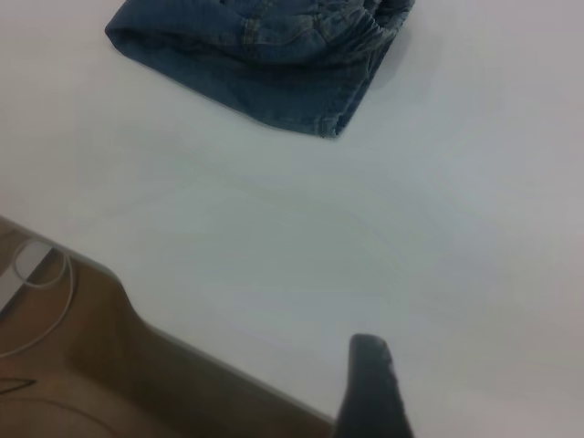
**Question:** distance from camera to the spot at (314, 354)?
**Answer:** Looks like 0.409 m.

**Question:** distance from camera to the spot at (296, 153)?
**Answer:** Looks like 0.503 m.

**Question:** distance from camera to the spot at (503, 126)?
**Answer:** Looks like 0.491 m.

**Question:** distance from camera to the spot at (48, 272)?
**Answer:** Looks like 1.448 m.

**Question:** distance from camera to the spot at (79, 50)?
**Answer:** Looks like 0.567 m.

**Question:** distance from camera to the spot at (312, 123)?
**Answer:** Looks like 0.477 m.

